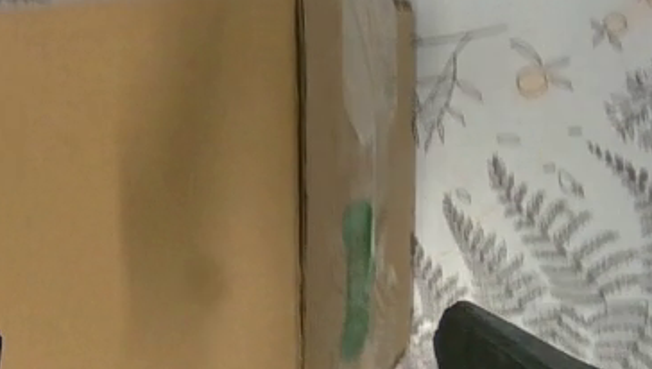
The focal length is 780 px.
Question: At what distance from the camera does the point at [104, 240] appear? Use a full sentence.
Answer: The photo places the point at [104, 240] at a depth of 19.8 cm.

Question: Is the point at [631, 42] nearer the camera than the point at [240, 60], or is it the reverse? Use a full sentence.
Answer: In the comparison between the point at [631, 42] and the point at [240, 60], the closer to the camera is the point at [240, 60].

Question: Length of the straight line joining the point at [382, 33] and the point at [240, 60]? Use a full sentence.
Answer: As the crow flies, the point at [382, 33] to the point at [240, 60] is 6.2 cm.

Question: From where the camera stands, is the point at [382, 33] or the point at [180, 97] closer? Use a full sentence.
Answer: Between the point at [180, 97] and the point at [382, 33], the nearer to the camera turns out to be the point at [180, 97].

Question: Looking at this photo, what's the depth of the point at [452, 156]? Use a full sentence.
Answer: Seen from the camera, the point at [452, 156] lies at a depth of 26.4 cm.

Question: please estimate depth for the point at [265, 346]
Use a full sentence.
Answer: The point at [265, 346] appears at a camera distance of 18.5 cm.

